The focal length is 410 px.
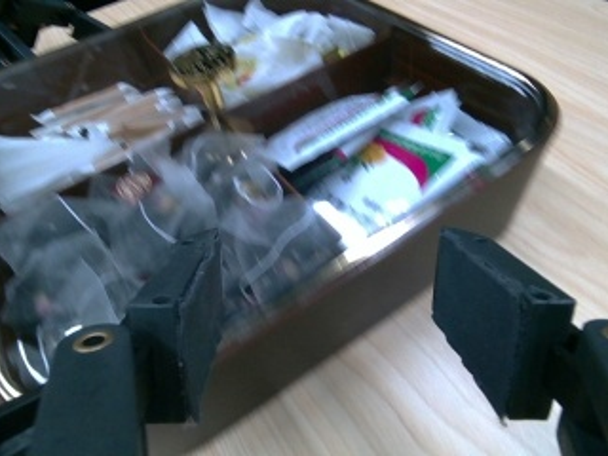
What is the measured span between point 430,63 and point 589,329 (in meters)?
0.21

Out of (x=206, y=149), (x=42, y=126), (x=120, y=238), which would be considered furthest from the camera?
(x=42, y=126)

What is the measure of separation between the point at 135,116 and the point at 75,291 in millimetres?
117

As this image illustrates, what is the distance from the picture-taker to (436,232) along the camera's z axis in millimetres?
161

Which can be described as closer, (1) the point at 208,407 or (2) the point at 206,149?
(1) the point at 208,407

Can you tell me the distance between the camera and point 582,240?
0.703ft

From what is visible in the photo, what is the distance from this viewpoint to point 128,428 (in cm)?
4.9

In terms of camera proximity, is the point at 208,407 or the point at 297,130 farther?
the point at 297,130

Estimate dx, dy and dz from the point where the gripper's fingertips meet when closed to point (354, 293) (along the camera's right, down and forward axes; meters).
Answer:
(0.012, 0.018, 0.040)

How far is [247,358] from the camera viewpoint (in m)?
0.14

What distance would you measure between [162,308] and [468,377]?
153mm

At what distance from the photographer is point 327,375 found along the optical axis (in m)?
0.18

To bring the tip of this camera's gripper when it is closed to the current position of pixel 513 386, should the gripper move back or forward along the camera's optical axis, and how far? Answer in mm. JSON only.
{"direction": "back", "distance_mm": 41}

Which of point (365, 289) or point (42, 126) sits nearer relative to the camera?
point (365, 289)

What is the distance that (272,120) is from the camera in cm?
23.8

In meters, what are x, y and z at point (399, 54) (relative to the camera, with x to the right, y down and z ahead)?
(0.060, -0.109, 0.259)

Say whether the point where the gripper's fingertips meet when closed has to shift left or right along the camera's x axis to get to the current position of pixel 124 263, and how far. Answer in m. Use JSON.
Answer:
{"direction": "left", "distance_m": 0.080}

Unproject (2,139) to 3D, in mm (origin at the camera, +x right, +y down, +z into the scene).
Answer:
(-178, -52, 238)

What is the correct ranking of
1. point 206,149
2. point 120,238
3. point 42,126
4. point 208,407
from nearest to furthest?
point 208,407 < point 120,238 < point 206,149 < point 42,126

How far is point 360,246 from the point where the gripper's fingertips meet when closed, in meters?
0.04

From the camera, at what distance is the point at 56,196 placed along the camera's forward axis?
0.19 m

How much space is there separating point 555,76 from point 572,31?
70 mm

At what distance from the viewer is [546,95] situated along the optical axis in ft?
0.62

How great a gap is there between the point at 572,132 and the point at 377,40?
137mm

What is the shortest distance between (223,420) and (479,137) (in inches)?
7.22

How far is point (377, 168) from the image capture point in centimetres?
19.6

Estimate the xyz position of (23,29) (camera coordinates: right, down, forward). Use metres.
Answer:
(-0.232, -0.165, 0.333)
